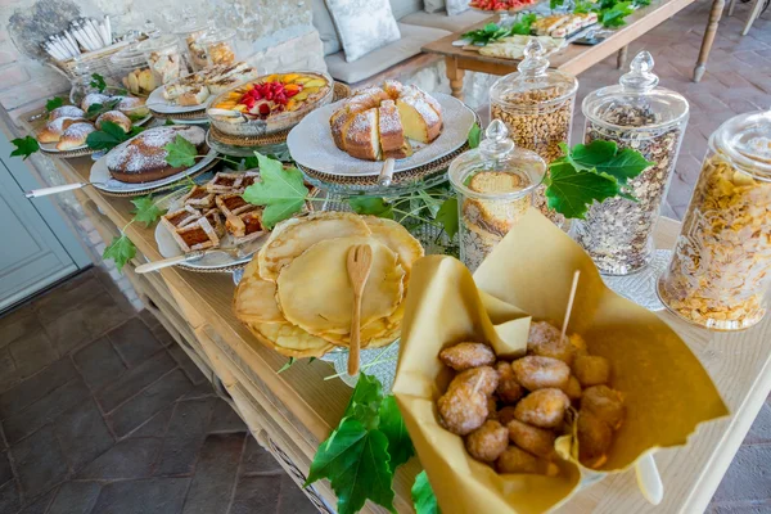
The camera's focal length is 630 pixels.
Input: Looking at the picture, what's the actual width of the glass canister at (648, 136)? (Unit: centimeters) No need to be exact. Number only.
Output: 13
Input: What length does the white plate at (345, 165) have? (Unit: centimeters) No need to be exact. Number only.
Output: 31
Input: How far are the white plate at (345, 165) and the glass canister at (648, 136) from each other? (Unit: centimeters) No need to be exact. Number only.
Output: 47
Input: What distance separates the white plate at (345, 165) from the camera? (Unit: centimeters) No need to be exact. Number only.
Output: 104
